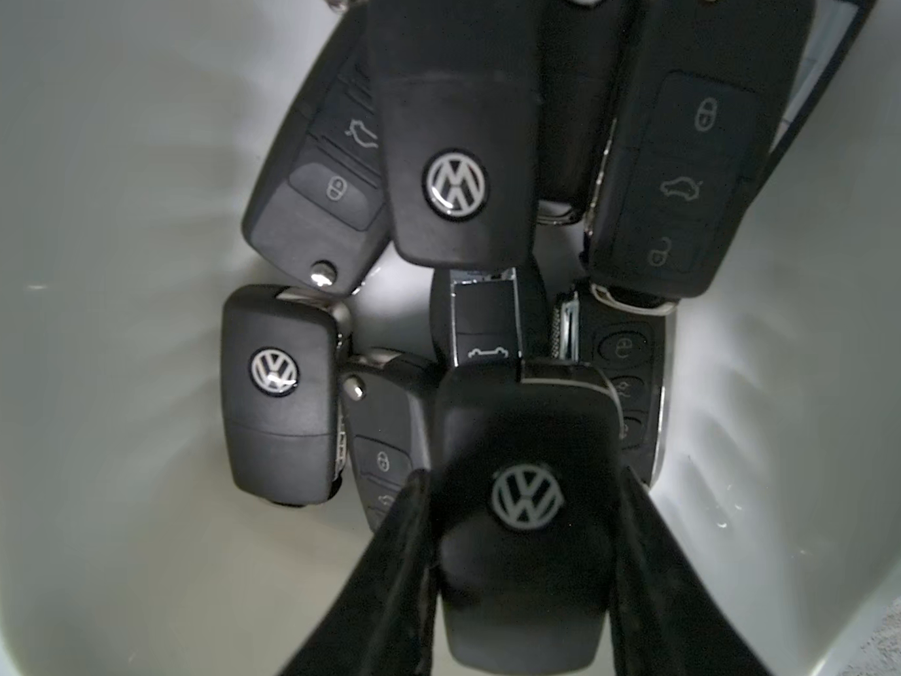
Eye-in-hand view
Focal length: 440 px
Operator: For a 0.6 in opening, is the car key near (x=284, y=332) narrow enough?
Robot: No.
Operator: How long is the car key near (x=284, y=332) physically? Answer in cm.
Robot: 6.3 cm.
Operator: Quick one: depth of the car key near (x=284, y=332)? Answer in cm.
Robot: 12.3 cm.
